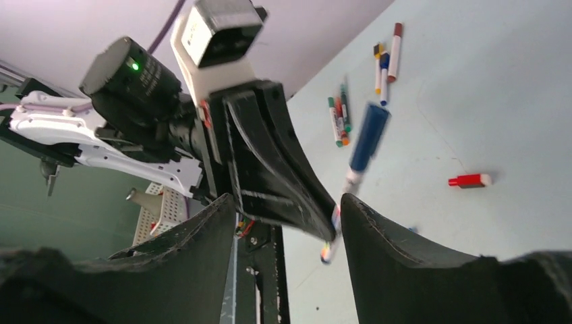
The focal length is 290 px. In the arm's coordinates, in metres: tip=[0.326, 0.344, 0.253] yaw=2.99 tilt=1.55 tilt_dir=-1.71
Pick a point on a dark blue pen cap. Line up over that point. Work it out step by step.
Dark blue pen cap: at (378, 115)
Going straight down, the gripper lands at: (470, 284)
Gap right in the picture ≈ 0.052 m (measured in the arm's xy plane; from this camera angle, the point appears left of the landing spot)
Gap up in the picture ≈ 0.030 m
Picture right, in the arm's axes = (cos(yaw), sin(yaw)) = (cos(2.99), sin(2.99)) = (-0.989, 0.151)
Picture up, in the arm's axes = (-sin(yaw), cos(yaw)) = (-0.151, -0.989)
Move = gap right × picture right + gap up × picture up = 0.052 × (-0.989, 0.151) + 0.030 × (-0.151, -0.989) = (-0.056, -0.022) m
New position = tip + move = (0.326, 0.344) + (-0.056, -0.022) = (0.270, 0.322) m
Distance to move = √((-0.056)² + (-0.022)²) = 0.060 m
Lined up before moving (within 0.02 m)? 0.060 ≥ 0.02, so no
